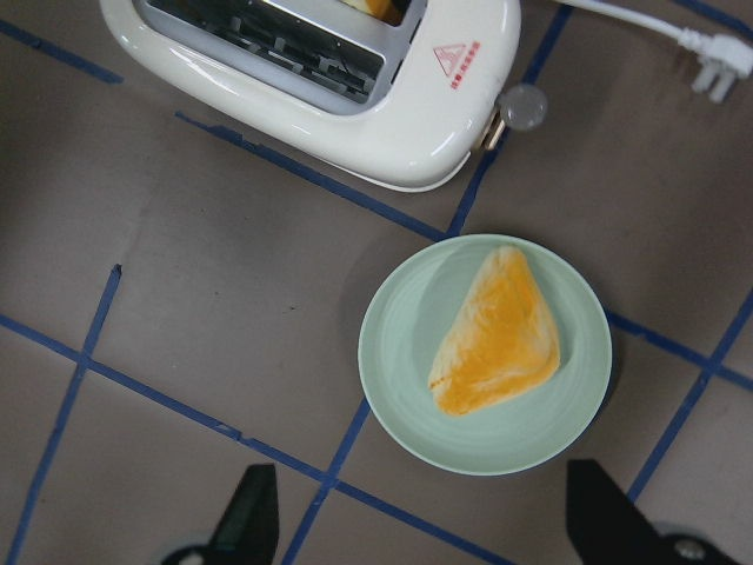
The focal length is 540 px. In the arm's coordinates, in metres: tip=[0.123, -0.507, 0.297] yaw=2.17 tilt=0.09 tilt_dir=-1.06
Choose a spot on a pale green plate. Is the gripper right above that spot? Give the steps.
Pale green plate: at (515, 434)
Where the gripper would land: (427, 322)
Error right in the picture ≈ 0.073 m
Error up in the picture ≈ -0.097 m
Picture right, in the arm's axes = (cos(yaw), sin(yaw)) = (cos(2.17), sin(2.17)) = (-0.564, 0.826)
Picture up, in the arm's axes = (-sin(yaw), cos(yaw)) = (-0.826, -0.564)
Move = error right × picture right + error up × picture up = 0.073 × (-0.564, 0.826) + (-0.097) × (-0.826, -0.564) = (0.039, 0.115) m
Target = tip + move = (0.123, -0.507) + (0.039, 0.115) = (0.162, -0.392) m
Distance to move = √(0.039² + 0.115²) = 0.121 m
Lined up (within 0.02 m)? 0.121 ≥ 0.02, so no
